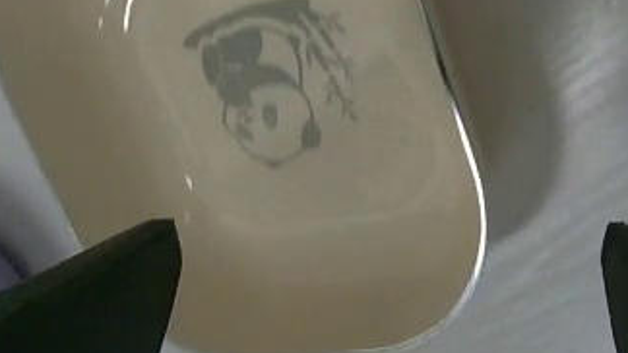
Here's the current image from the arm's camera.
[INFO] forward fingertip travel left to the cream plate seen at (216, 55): 92 mm.
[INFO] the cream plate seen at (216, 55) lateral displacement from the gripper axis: Left by 58 mm.
